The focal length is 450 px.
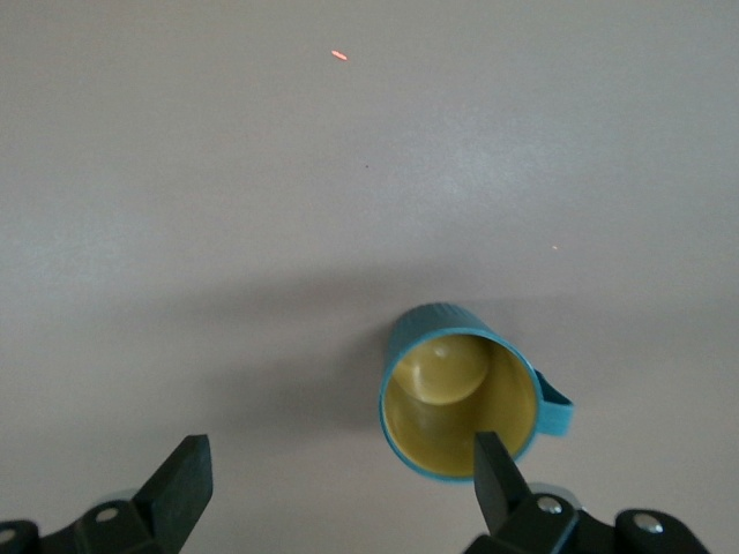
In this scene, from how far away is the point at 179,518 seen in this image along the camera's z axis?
0.124 metres

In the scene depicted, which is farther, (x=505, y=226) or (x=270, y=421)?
(x=270, y=421)

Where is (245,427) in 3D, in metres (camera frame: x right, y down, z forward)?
(-0.093, 0.109, 0.325)

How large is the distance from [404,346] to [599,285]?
0.157 m

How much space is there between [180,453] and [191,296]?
0.199 m

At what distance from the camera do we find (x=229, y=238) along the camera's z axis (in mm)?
309

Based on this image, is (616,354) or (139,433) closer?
(616,354)

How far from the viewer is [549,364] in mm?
310

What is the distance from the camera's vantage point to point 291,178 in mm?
303

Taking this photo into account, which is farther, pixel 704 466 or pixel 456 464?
pixel 704 466

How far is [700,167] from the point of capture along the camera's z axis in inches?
11.39

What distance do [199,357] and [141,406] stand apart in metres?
0.060

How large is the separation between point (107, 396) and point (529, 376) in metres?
0.296

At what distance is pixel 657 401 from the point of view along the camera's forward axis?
12.17 inches

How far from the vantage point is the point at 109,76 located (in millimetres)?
300

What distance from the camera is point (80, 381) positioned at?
32.7 centimetres

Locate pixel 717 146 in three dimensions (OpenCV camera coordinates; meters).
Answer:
(0.224, -0.086, 0.287)

